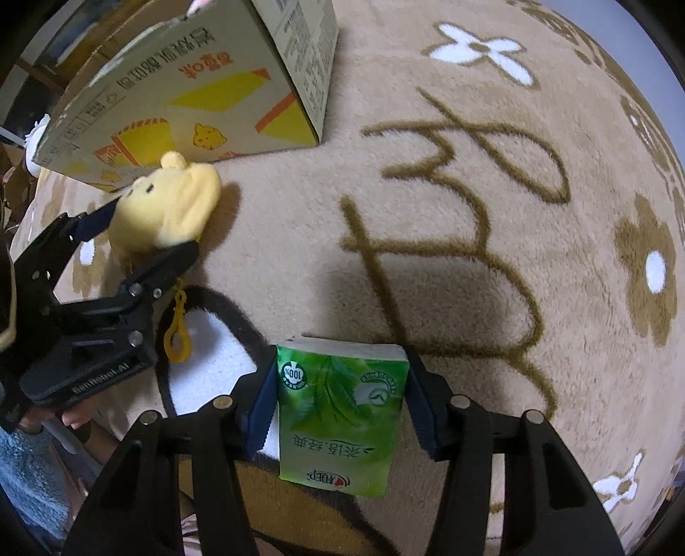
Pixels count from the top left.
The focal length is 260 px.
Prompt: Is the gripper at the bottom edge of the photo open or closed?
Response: Partly open, around a green pack

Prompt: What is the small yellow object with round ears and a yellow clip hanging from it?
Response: It is a small plush animal toy.

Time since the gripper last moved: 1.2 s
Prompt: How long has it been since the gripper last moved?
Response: It has been 1.2 seconds since the gripper last moved.

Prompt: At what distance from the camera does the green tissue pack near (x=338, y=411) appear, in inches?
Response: Close to 3.6 inches.

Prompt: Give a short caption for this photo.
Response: Two grippers handling items above a patterned blanket

